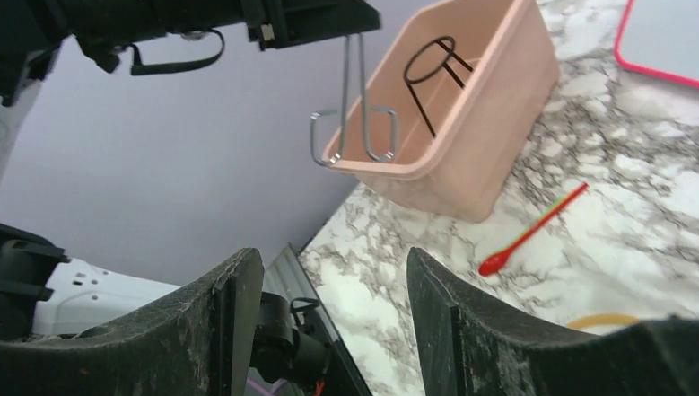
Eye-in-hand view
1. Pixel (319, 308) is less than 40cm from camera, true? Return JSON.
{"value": false}
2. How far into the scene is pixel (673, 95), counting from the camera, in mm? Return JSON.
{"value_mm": 398}
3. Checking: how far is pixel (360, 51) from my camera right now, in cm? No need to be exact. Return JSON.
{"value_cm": 66}
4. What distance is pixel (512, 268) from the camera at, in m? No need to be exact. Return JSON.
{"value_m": 0.42}
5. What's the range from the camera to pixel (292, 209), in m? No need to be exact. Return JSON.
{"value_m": 0.75}
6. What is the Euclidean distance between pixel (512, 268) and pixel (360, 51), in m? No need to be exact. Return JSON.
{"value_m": 0.44}
